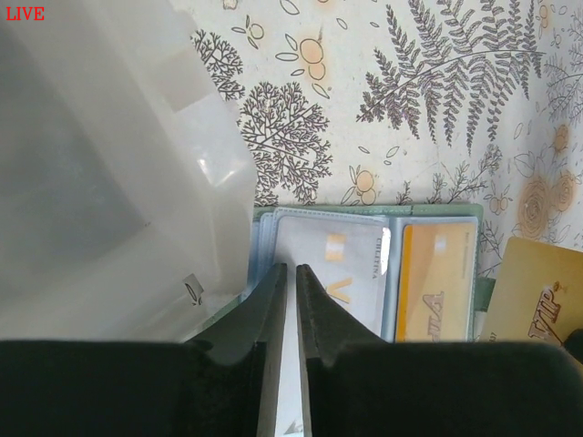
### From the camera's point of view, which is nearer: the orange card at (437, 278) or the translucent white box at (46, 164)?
I'd say the translucent white box.

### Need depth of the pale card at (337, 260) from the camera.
Looks like 161 mm.

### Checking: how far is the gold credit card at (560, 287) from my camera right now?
About 191 mm from the camera.

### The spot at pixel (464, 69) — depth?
Depth: 206 mm.

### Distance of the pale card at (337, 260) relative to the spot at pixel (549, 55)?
Somewhere around 212 mm.

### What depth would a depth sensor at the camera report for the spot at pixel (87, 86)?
That's 116 mm.

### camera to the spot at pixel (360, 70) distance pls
It's 170 mm away.

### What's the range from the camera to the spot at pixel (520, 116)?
Approximately 238 mm.

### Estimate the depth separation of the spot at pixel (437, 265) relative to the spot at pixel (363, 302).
The gap is 26 mm.

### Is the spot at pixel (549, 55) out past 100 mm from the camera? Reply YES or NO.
YES

